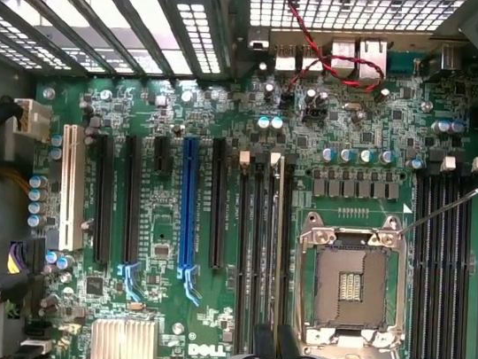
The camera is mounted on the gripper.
With the square processor socket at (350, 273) as reference, answer right or left: where is the motherboard at (202, 213) in the image?
left
Is the square processor socket too wide to fit between the fingers when they open to 11 centimeters?
no
Considering only the image's vertical axis, to reach the square processor socket, which way does the motherboard at (202, 213) need to move?
down
